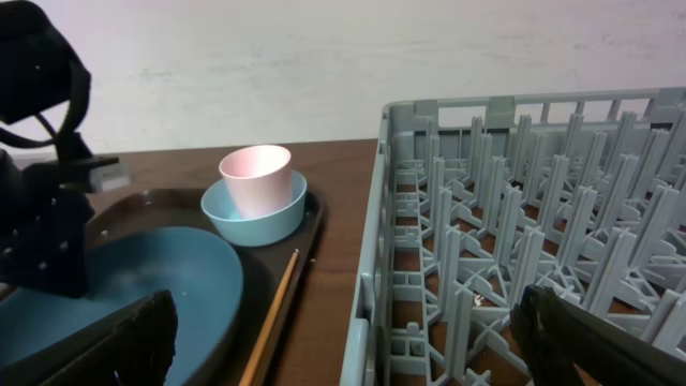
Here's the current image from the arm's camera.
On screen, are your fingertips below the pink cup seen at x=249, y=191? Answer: Yes.
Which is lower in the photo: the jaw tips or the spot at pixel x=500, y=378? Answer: The spot at pixel x=500, y=378.
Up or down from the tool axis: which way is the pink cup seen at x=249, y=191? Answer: Down.
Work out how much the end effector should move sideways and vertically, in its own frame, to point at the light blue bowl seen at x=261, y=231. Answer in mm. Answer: 84 mm left, 117 mm down.
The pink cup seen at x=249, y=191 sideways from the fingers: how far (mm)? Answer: 93 mm left.
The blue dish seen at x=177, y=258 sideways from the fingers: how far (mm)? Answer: 158 mm left.
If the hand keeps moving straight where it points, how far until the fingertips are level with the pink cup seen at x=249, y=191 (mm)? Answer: Approximately 245 mm.
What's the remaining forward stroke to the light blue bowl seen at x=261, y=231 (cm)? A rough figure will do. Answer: Approximately 24 cm.
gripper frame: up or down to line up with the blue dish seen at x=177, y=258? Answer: Down.
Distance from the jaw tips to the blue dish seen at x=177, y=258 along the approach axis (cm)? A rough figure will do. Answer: Approximately 20 cm.
